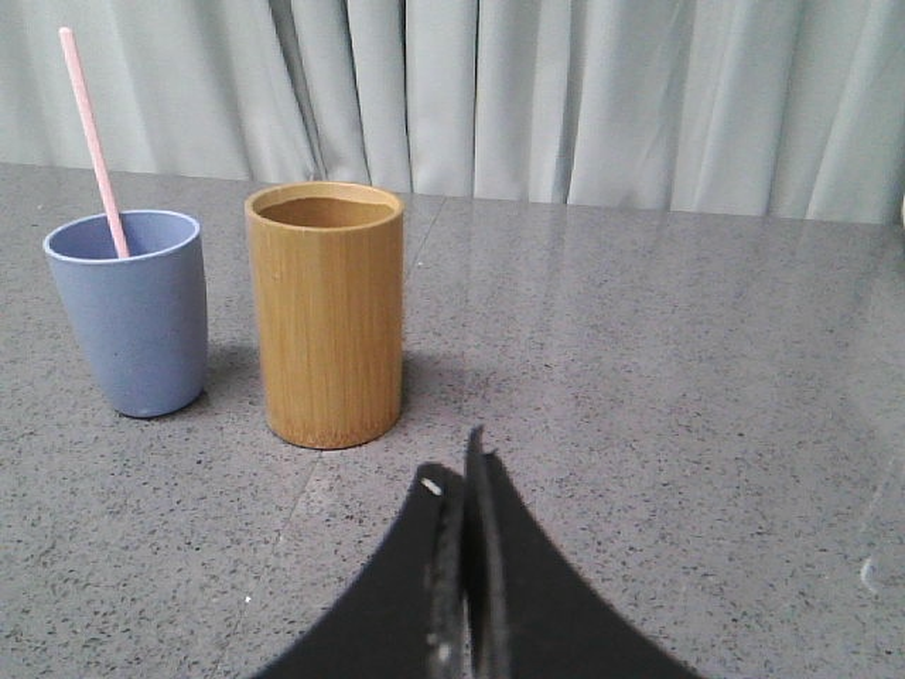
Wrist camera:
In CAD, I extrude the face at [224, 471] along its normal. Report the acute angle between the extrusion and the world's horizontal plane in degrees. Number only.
90
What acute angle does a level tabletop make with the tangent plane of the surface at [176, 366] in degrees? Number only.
82
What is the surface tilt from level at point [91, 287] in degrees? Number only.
86
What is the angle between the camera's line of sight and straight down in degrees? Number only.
61
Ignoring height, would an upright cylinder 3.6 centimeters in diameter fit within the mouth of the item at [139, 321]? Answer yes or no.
yes
